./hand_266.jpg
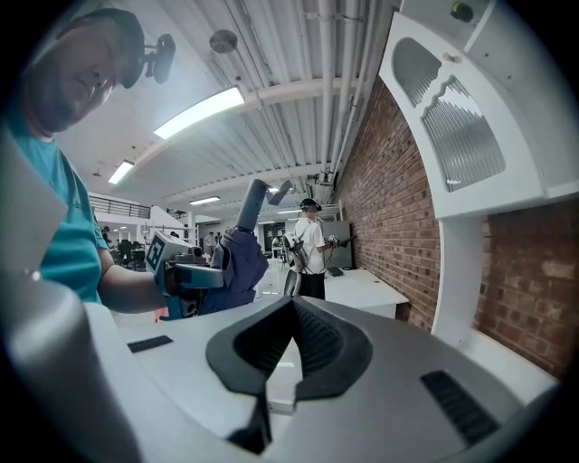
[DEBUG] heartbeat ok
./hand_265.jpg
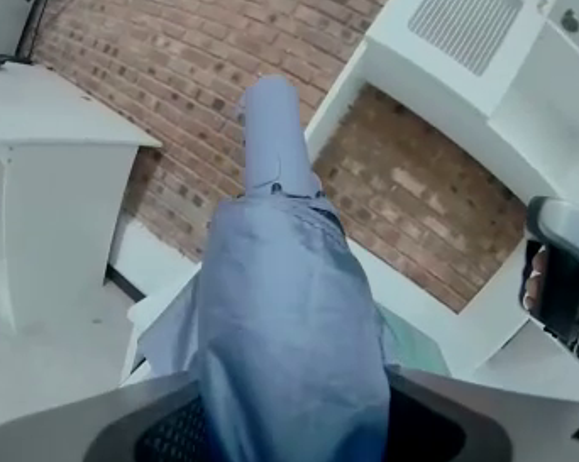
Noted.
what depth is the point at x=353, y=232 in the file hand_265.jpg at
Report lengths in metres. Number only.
0.85
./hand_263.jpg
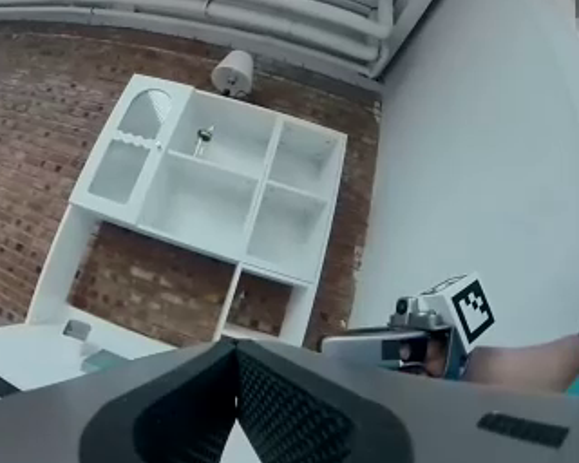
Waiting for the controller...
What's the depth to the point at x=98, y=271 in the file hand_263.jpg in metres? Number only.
1.08
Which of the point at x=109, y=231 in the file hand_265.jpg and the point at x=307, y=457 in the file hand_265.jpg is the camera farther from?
point at x=109, y=231 in the file hand_265.jpg
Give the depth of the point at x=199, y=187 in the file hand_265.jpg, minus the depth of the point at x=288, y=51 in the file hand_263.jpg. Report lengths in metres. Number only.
-0.57
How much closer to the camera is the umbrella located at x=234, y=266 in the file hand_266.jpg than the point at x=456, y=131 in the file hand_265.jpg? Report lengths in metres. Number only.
0.39
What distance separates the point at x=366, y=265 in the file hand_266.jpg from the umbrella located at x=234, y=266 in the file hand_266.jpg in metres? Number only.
1.93
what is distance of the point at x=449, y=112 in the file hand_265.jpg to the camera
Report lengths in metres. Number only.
0.51
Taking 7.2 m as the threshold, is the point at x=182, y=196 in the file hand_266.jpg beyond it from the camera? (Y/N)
N
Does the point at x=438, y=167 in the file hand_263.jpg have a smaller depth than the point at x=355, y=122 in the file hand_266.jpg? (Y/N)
Y
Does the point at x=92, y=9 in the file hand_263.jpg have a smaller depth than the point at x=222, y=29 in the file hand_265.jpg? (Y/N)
N
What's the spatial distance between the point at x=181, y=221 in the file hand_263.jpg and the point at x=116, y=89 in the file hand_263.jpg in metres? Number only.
0.95
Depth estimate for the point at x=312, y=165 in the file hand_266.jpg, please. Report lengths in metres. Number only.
2.95
